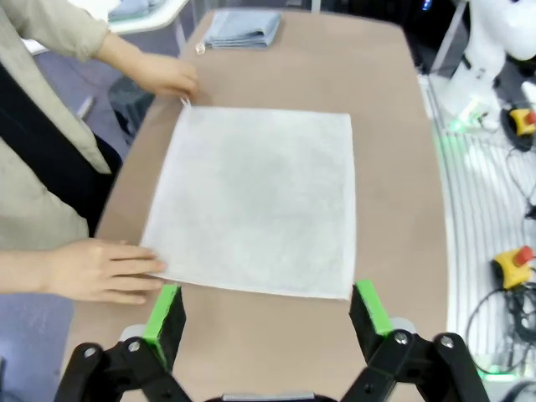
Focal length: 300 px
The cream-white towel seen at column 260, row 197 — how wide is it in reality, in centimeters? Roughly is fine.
34

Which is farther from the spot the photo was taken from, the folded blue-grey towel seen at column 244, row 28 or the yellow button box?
folded blue-grey towel

